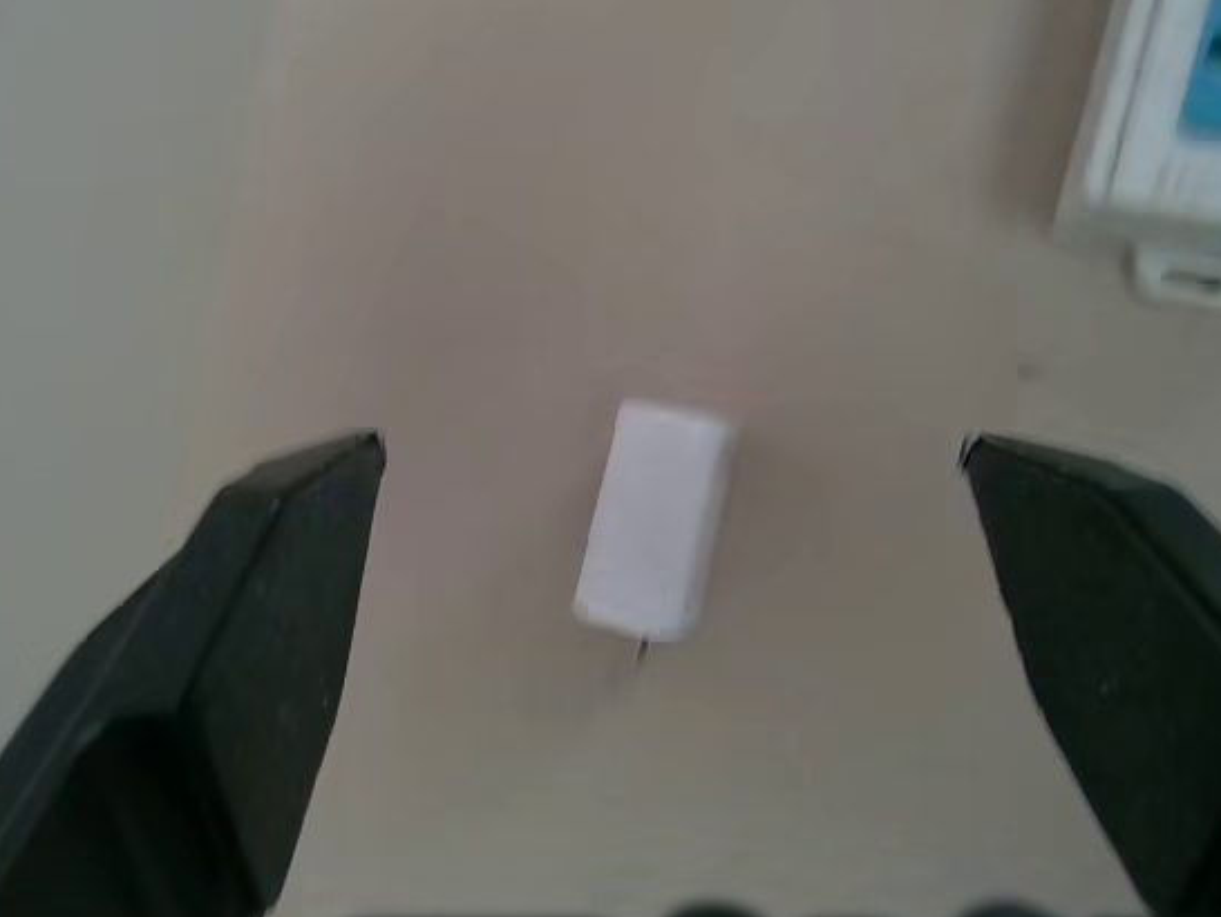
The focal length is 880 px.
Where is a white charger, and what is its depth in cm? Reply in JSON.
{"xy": [669, 459], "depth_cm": 18.4}
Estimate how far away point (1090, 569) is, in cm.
7.7
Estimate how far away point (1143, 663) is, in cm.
7.0
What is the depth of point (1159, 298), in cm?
17.8
